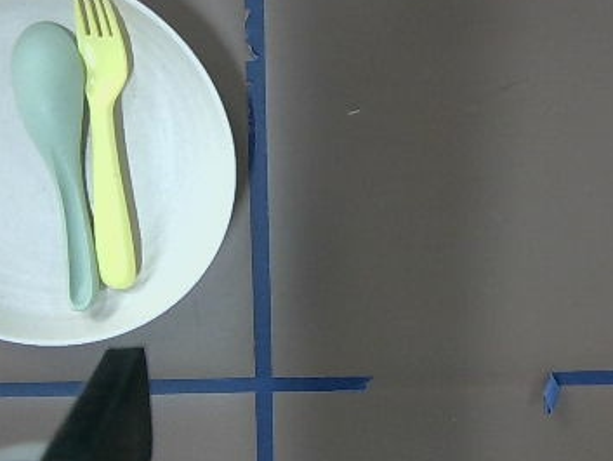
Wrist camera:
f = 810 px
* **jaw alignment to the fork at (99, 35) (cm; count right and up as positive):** (-13, +5)
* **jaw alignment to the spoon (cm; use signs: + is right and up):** (-16, +3)
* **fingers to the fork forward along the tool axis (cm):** 25
